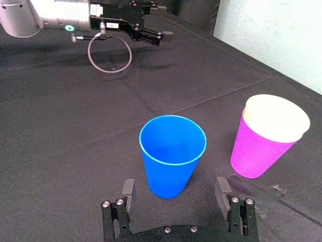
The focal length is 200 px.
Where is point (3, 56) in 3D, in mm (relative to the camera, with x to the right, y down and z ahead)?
(-360, -152, 442)

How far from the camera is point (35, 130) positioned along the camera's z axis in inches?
11.50

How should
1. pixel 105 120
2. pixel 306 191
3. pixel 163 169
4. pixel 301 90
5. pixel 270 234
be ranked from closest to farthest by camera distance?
pixel 163 169 < pixel 270 234 < pixel 306 191 < pixel 105 120 < pixel 301 90

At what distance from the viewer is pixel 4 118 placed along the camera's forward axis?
305mm

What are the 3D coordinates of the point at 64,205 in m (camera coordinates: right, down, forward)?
(-0.108, 0.089, 0.215)

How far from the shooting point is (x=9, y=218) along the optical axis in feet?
0.664

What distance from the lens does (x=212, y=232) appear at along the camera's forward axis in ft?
0.380

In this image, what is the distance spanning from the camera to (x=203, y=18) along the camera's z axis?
0.818 meters

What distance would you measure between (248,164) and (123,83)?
0.276 meters

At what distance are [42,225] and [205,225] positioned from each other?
0.168 meters

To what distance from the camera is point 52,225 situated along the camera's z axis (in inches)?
7.88

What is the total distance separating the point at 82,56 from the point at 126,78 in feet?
0.473

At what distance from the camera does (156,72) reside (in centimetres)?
43.8

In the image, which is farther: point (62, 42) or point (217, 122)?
point (62, 42)

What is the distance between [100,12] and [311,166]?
0.416 metres

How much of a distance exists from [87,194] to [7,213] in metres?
0.080

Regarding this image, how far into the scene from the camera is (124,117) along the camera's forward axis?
32.5 centimetres

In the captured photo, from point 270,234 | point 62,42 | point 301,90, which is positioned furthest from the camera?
point 62,42

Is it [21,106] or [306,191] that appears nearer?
[306,191]

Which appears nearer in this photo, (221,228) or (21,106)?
(221,228)

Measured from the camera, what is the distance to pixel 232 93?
1.299ft

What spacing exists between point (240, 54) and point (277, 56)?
300 mm

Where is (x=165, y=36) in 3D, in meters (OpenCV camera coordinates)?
(0.004, -0.163, 0.367)
